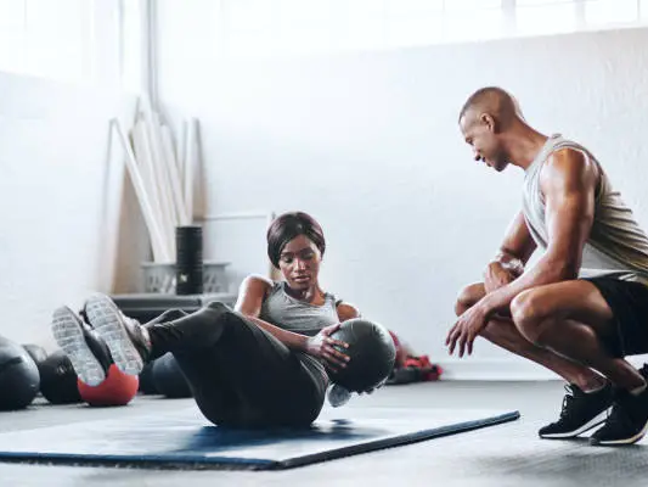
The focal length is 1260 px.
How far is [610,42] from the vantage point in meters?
7.13

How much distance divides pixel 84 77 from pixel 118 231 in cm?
98

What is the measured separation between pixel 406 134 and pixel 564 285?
163 inches

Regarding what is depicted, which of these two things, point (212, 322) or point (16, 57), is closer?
point (212, 322)

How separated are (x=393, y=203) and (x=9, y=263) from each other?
7.53ft

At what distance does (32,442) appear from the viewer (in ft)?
12.6

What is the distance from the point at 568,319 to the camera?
3.55 meters

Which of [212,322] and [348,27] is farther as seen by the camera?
[348,27]

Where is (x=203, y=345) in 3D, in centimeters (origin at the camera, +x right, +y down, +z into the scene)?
(-34, 29, 359)

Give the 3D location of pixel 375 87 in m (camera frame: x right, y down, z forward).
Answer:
(0.31, -0.96, 7.69)

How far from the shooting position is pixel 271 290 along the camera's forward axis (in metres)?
4.22

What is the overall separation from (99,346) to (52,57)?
444 cm

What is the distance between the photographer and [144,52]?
8.25 metres

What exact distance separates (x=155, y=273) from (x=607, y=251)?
439 cm

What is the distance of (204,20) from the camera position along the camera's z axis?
818cm

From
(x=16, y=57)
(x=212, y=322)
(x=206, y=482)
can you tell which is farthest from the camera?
(x=16, y=57)

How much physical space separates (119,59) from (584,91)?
2.99m

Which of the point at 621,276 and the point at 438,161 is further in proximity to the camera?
the point at 438,161

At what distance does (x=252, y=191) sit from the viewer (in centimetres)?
797

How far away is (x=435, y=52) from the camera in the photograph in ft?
24.8

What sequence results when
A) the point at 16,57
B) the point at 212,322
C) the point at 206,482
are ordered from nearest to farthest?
the point at 206,482
the point at 212,322
the point at 16,57

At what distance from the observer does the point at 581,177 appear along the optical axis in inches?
140

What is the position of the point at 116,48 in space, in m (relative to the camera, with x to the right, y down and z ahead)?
(-1.34, -1.26, 8.10)
